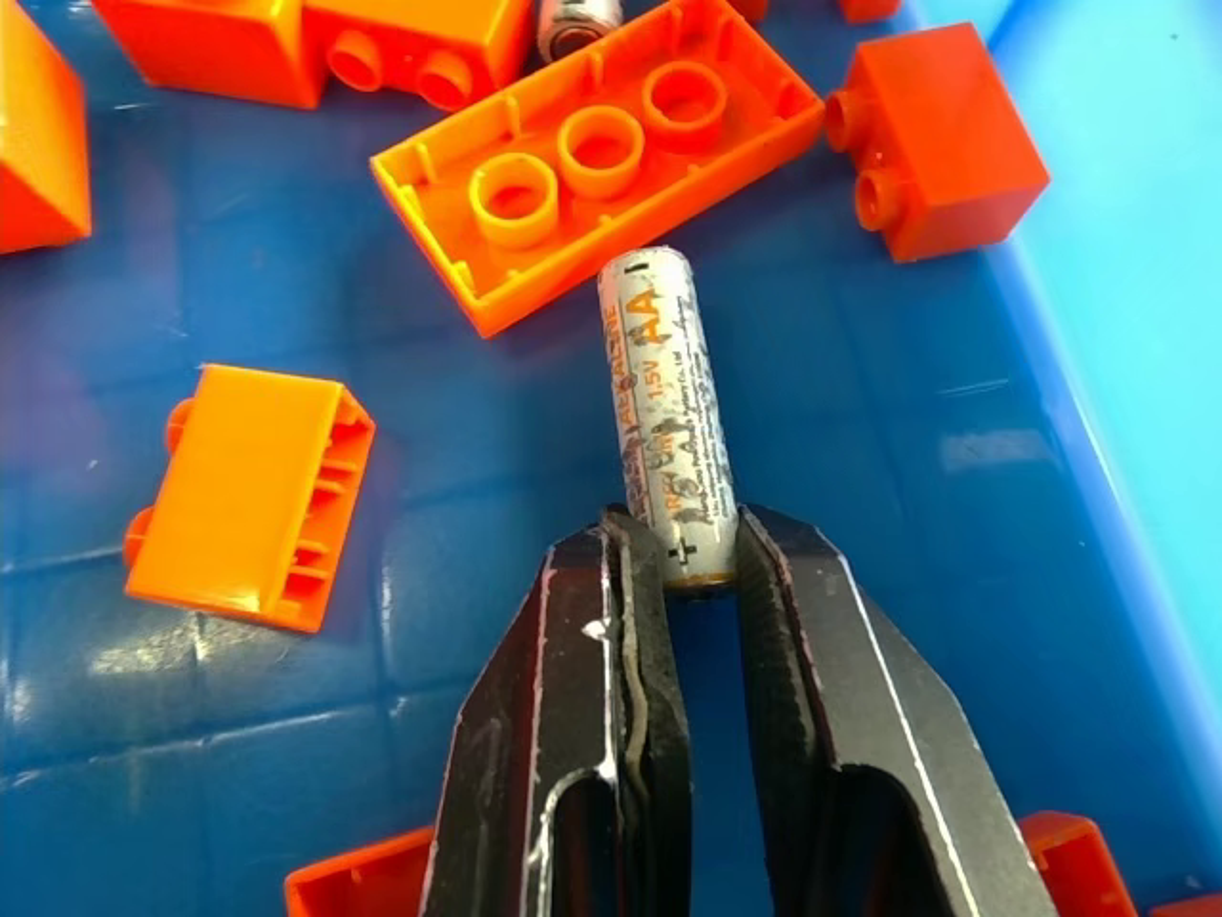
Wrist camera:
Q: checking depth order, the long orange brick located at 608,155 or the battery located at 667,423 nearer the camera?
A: battery
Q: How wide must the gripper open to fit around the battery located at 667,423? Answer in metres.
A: 0.013
